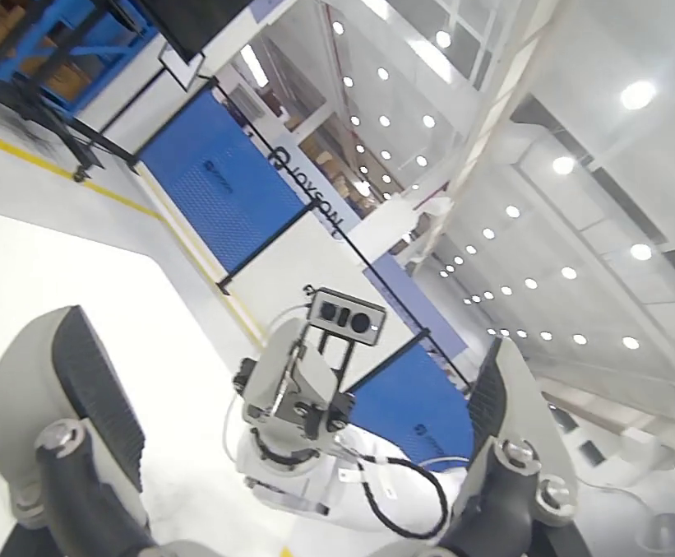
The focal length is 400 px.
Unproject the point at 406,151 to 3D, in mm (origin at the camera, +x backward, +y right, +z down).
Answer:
(-6208, 1026, -1887)

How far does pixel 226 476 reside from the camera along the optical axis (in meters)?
0.530

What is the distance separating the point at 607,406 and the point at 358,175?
482.1 centimetres

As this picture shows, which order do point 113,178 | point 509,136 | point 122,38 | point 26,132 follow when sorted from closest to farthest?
point 26,132, point 122,38, point 113,178, point 509,136

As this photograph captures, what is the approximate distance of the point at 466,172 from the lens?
5.287 meters

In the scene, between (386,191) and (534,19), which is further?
(386,191)

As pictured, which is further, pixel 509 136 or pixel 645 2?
pixel 509 136

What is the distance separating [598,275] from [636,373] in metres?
1.731

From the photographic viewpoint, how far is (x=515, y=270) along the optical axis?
6029 mm

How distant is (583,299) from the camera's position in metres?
5.314

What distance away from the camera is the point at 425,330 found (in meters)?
3.129

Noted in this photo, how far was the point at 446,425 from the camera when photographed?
3091 mm

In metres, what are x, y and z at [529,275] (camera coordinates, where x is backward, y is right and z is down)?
(-5.849, 2.746, -0.039)

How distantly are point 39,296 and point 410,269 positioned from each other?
6.348m

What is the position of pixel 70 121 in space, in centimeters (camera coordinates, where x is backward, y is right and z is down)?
(-268.0, -188.2, -111.9)

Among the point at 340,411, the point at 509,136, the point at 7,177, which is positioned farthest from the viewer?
the point at 509,136

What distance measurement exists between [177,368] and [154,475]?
0.222 metres

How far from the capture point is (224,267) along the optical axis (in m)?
3.500

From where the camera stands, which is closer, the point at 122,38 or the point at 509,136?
the point at 122,38

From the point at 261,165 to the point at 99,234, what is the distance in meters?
1.680

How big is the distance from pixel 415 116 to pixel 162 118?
366.4cm

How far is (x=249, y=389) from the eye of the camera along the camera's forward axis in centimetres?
24.0

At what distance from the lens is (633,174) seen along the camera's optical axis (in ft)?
12.223
